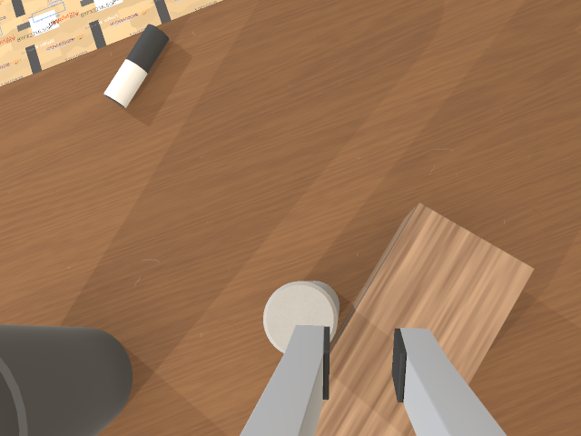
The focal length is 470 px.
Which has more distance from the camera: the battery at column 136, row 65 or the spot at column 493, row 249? battery at column 136, row 65
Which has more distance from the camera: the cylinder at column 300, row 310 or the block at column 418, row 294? block
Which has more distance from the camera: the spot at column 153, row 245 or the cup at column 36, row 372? spot at column 153, row 245
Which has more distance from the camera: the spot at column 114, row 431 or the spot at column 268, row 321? spot at column 114, row 431
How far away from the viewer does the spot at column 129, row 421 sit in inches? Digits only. 10.4
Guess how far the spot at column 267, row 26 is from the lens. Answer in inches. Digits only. 11.2
